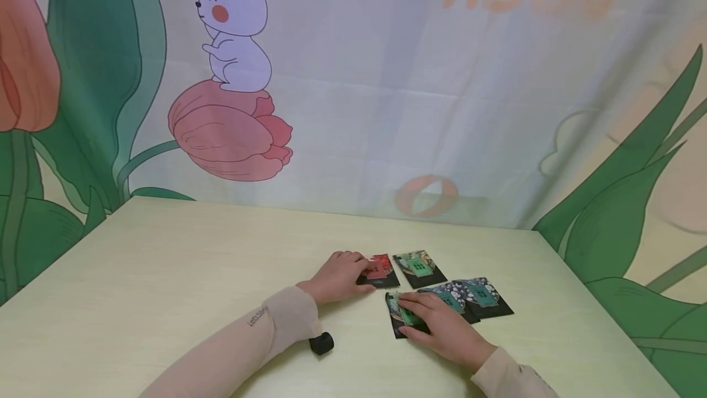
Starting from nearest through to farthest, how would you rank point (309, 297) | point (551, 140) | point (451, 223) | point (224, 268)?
point (309, 297), point (224, 268), point (551, 140), point (451, 223)

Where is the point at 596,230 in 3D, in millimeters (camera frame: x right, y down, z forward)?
(480, 68, 562)

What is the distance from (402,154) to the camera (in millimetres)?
591

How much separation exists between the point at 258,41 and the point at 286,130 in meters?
0.17

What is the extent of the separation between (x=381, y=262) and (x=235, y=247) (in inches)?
11.33

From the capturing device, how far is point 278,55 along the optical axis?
47.6 centimetres

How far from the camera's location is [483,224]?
735mm

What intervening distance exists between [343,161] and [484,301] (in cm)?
40.1

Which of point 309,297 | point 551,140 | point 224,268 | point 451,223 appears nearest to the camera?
point 309,297

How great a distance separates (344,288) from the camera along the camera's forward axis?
452 mm

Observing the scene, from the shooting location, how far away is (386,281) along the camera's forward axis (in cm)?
53.2

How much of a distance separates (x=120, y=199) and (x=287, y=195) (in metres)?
0.36

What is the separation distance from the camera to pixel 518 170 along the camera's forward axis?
62.4 centimetres

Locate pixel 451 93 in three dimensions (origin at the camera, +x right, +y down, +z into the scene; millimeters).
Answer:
(177, -211, 513)

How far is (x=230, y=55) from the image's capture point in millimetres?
475

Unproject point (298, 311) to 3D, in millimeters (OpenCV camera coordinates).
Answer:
(-74, 166, 381)

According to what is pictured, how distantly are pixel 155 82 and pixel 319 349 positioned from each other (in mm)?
555

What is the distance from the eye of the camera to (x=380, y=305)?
1.600 ft

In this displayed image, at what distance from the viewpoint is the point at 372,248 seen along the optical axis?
2.009ft

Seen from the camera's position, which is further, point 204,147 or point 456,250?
point 456,250

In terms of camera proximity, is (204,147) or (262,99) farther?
(204,147)

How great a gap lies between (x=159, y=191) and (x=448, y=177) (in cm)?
66.6
